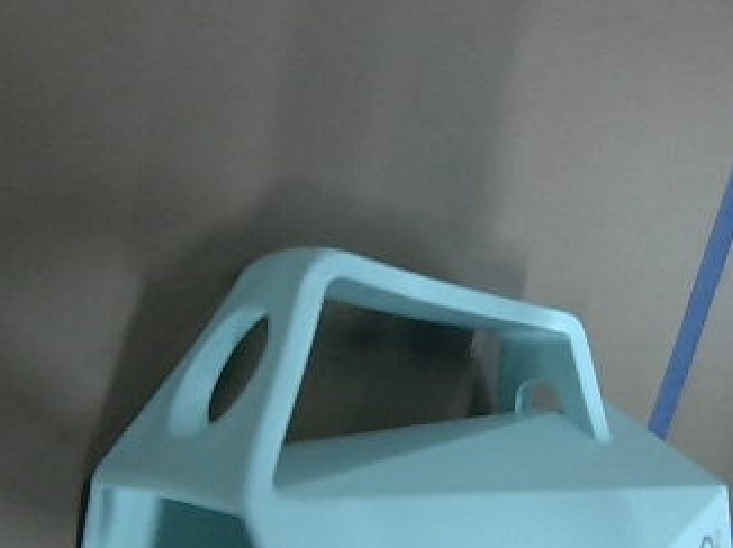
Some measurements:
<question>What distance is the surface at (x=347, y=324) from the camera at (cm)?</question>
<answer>19.2 cm.</answer>
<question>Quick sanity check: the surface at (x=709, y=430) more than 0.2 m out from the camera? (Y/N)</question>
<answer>Y</answer>
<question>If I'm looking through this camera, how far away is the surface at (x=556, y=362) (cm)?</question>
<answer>20.3 cm from the camera.</answer>
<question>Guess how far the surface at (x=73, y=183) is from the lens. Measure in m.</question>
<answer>0.151 m from the camera.</answer>
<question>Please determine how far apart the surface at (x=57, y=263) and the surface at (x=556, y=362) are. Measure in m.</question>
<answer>They're about 0.097 m apart.</answer>
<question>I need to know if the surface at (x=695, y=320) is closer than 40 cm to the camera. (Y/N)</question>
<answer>Y</answer>
